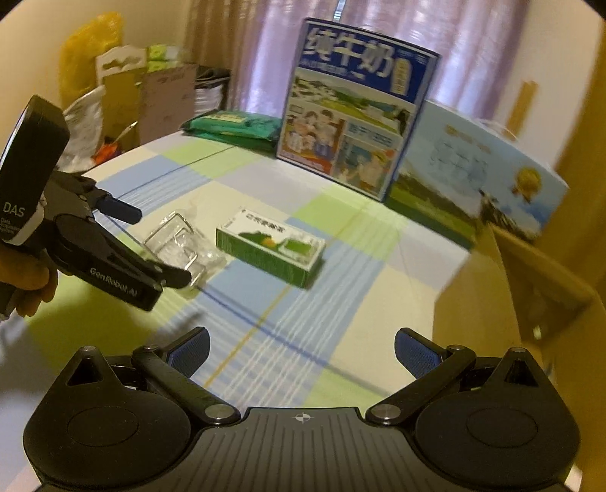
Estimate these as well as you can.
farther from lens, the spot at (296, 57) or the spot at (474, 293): spot at (296, 57)
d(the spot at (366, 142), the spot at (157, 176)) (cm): 34.6
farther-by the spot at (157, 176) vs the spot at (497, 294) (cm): 22.9
